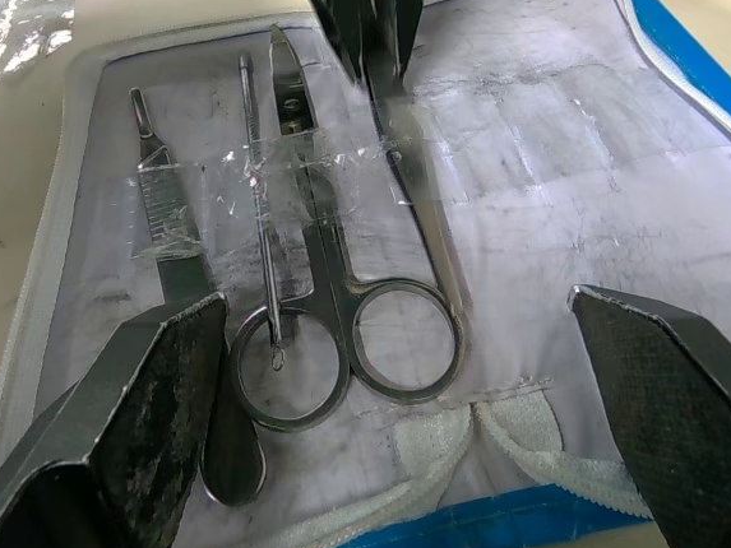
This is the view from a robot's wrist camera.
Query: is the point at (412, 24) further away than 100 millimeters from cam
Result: Yep
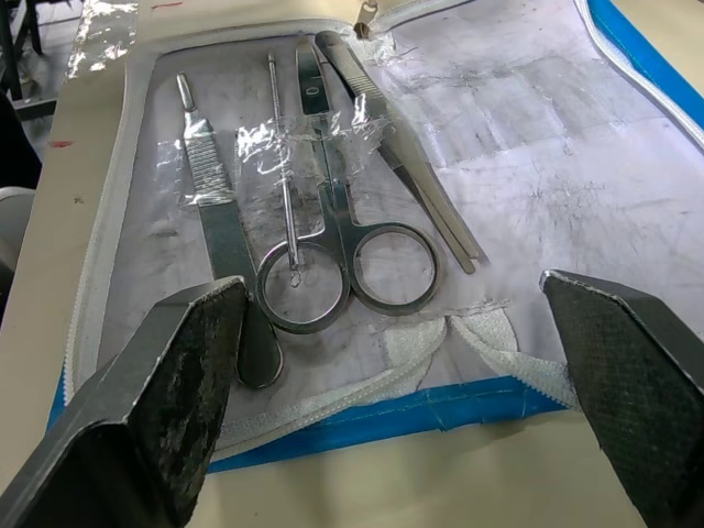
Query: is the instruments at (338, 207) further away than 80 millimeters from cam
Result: Yep
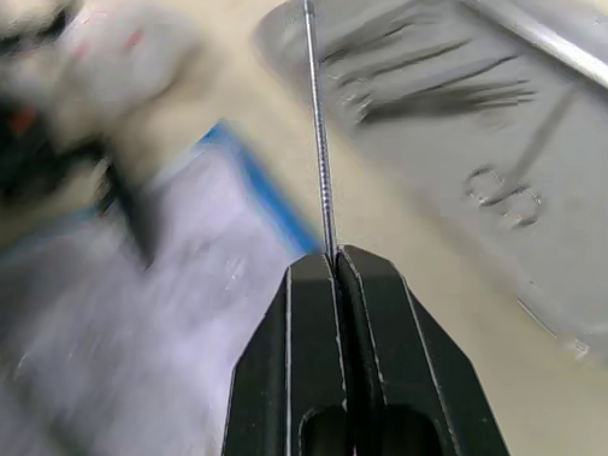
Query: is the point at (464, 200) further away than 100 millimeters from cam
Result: Yep
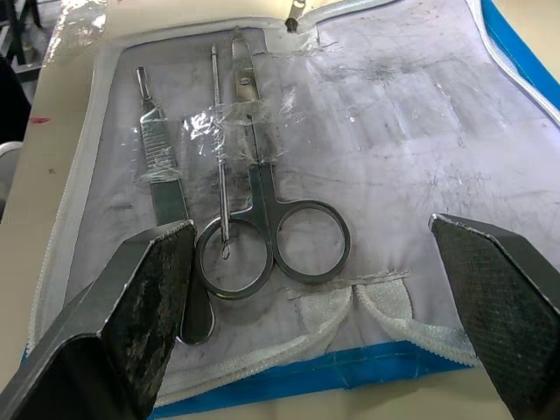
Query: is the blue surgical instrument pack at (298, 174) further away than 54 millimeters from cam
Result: Yep
